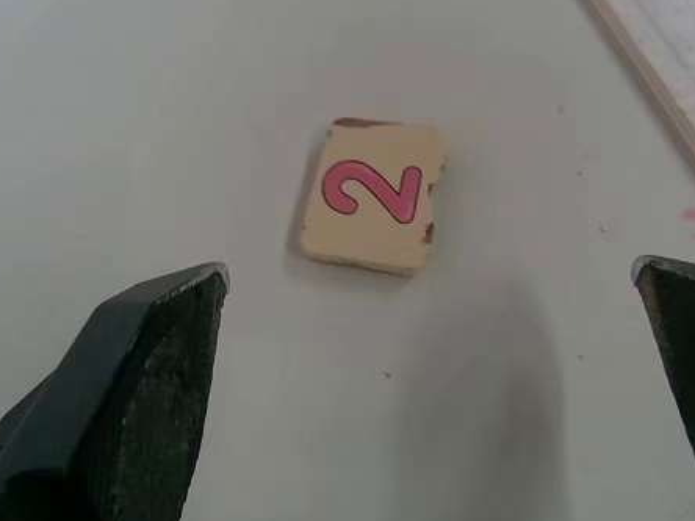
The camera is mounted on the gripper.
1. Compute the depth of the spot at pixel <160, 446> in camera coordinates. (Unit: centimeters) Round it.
7
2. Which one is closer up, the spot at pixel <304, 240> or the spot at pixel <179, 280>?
spot at pixel <179, 280>
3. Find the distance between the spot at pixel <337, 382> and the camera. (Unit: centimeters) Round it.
12
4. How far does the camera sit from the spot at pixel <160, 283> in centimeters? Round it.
9
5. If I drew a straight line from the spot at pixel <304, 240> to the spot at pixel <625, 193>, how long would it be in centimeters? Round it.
7
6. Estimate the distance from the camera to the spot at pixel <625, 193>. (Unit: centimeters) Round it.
13
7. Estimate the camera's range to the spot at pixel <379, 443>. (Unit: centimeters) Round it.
11
